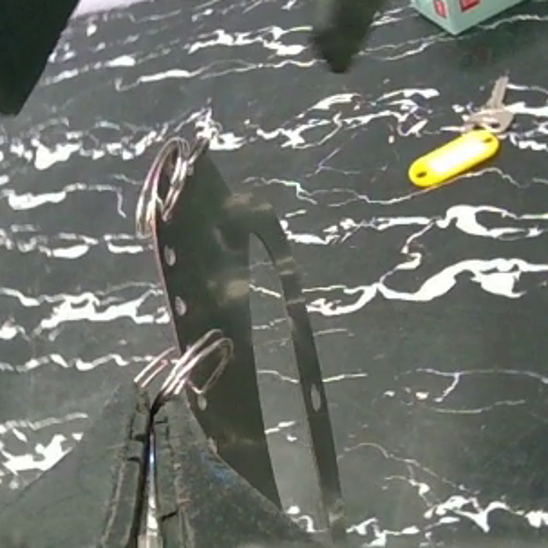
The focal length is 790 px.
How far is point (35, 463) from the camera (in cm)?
39.1
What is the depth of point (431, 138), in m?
0.44
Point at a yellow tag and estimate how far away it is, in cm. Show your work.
Position in the image: (467, 152)
Opposite edges: (413, 180), (496, 136)
Apparent size = √((496 − 413)² + (180 − 136)²) = 94 px
Physical size ≈ 4.9 cm
Depth = focal length × physical size ÷ apparent size = 790 × 4.9 ÷ 94 = 41.2 cm
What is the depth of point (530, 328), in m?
0.33
